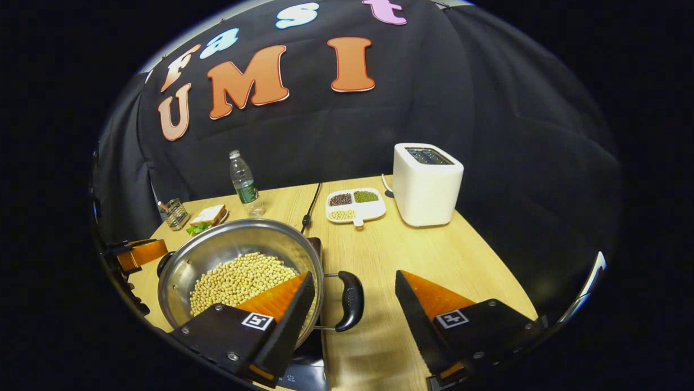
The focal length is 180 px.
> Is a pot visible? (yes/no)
yes
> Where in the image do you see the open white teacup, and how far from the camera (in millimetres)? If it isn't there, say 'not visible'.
not visible
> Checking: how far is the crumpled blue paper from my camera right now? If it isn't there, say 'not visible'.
not visible
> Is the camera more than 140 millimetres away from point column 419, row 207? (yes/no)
yes
